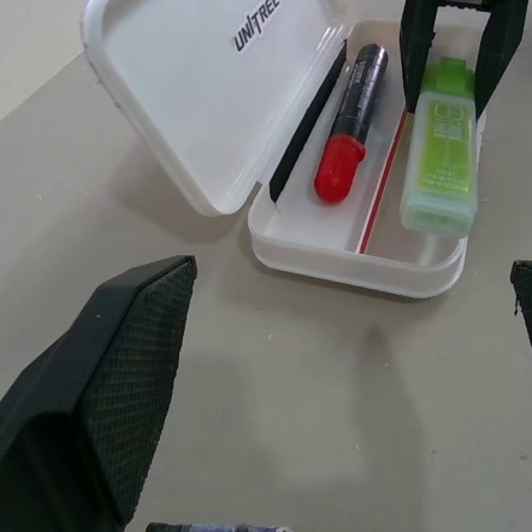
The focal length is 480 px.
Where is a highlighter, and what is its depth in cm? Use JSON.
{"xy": [438, 153], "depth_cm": 17.6}
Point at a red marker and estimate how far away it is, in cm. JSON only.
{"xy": [348, 136], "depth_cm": 20.1}
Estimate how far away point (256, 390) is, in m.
0.147
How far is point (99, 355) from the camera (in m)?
0.062
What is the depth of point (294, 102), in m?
0.200
